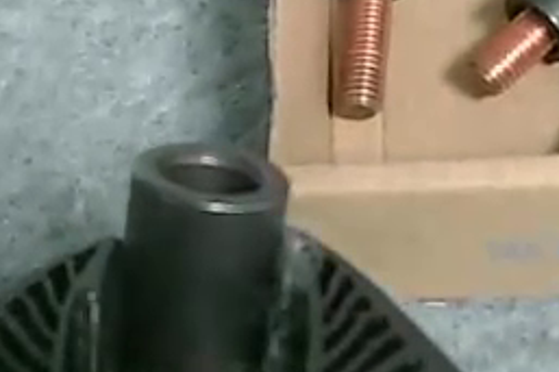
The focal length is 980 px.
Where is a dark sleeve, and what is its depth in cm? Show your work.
Pixel: (194, 314)
Edge pixels: (98, 301), (282, 316)
Span in pixels = √((282 - 98)² + (316 - 301)²) = 185 px
Actual span ≈ 2.3 cm
Distance = focal length · actual span / span in pixels = 980 · 2.3 / 185 = 12.2 cm
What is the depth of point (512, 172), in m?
0.137
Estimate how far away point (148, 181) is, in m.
0.115
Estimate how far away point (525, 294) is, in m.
0.175
